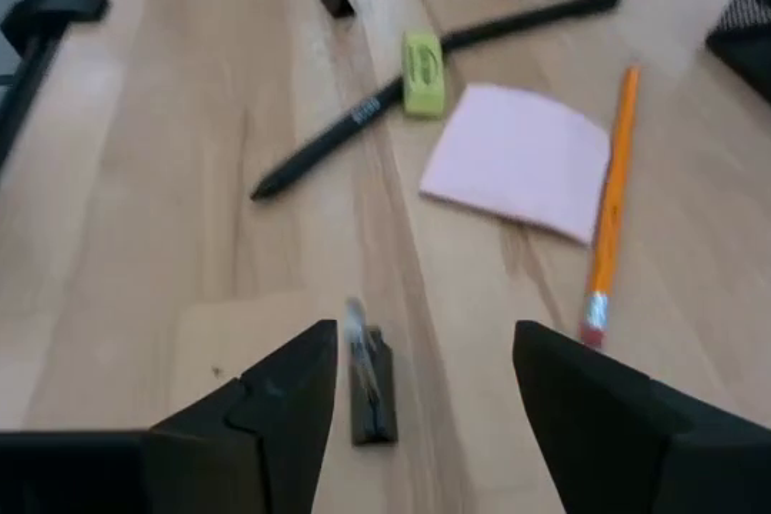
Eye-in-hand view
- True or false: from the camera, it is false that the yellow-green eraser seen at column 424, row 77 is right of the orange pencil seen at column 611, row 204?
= true
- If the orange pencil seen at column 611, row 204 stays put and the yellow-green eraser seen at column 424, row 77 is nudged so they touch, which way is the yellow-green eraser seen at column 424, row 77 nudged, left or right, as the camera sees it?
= right
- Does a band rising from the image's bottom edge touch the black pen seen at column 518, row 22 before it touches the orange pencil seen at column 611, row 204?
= no
